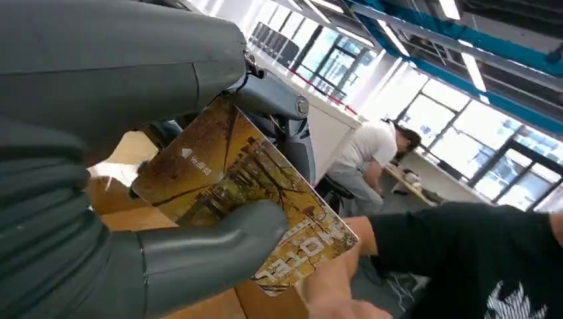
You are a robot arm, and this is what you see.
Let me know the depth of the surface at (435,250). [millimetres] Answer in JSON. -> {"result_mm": 549}
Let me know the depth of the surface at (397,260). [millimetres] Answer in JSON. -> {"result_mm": 560}
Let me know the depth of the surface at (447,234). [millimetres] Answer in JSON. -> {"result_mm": 550}
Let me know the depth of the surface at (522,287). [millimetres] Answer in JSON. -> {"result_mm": 476}
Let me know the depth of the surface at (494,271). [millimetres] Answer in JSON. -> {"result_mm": 496}
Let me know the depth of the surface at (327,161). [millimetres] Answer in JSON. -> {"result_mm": 564}
